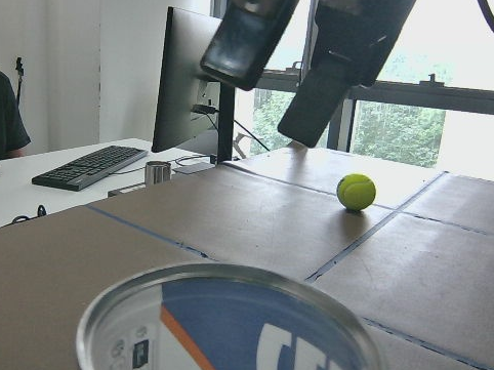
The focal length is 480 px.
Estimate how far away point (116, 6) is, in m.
2.44
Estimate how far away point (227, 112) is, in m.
1.26
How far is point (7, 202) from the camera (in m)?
1.10
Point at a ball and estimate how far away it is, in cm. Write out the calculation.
Pixel: (357, 189)
Opposite edges: (342, 178), (369, 204)
Span in the image = sqrt((369 - 342)^2 + (204 - 178)^2) = 37 px
Real span: about 6.5 cm
Distance from the camera = focal length * real span / span in the image = 480 * 6.5 / 37 = 84.3 cm
